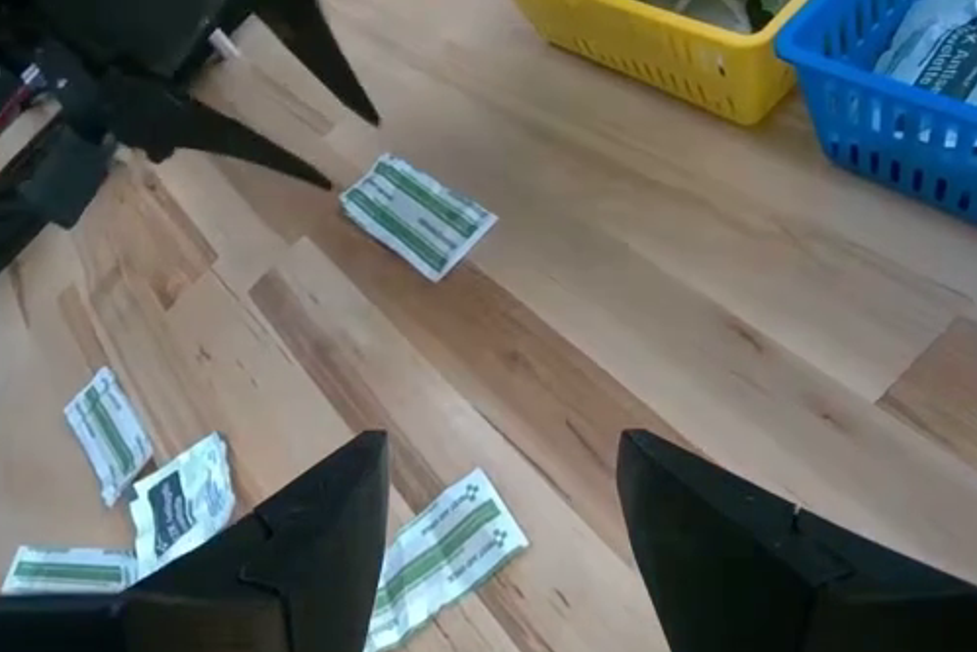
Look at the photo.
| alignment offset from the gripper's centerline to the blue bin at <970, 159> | 13.1cm to the right and 4.3cm up |
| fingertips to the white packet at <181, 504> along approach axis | 14.8cm |
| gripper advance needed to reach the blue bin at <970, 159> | 8.3cm |
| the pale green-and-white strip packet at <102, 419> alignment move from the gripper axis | 20.2cm to the left and 10.2cm down |
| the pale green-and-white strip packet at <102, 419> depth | 34.2cm |
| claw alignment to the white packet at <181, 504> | 13.5cm to the left and 11.3cm down |
